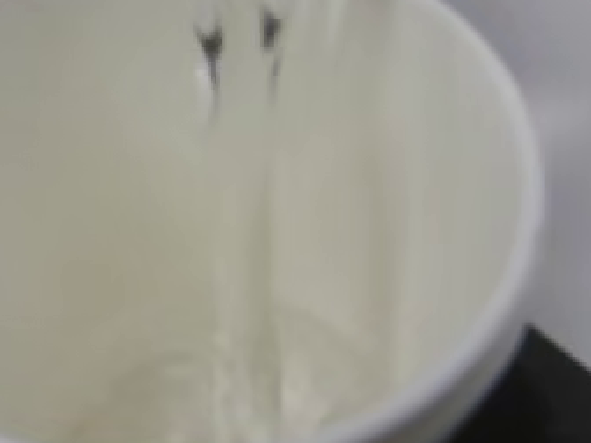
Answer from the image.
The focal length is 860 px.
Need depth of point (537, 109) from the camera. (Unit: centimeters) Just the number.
29.7
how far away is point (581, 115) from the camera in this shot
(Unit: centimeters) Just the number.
29.5
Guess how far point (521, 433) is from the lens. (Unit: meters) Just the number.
0.080
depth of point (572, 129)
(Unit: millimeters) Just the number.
290
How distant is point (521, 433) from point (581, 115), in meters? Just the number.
0.233
